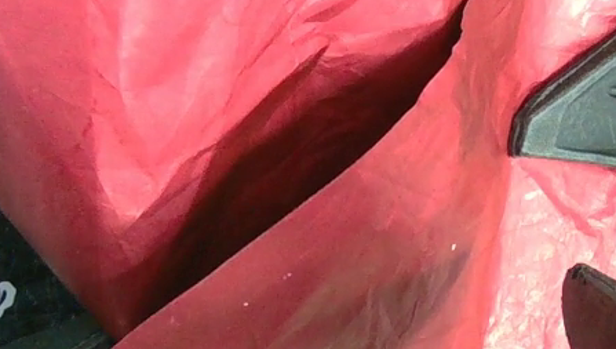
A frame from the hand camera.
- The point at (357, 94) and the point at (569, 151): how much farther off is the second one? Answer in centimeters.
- about 3.4 cm
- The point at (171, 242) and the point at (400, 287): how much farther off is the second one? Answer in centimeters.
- about 2.2 cm
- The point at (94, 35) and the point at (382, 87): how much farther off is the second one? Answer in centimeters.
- about 3.9 cm
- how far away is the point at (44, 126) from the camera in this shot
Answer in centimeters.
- about 9.7 cm
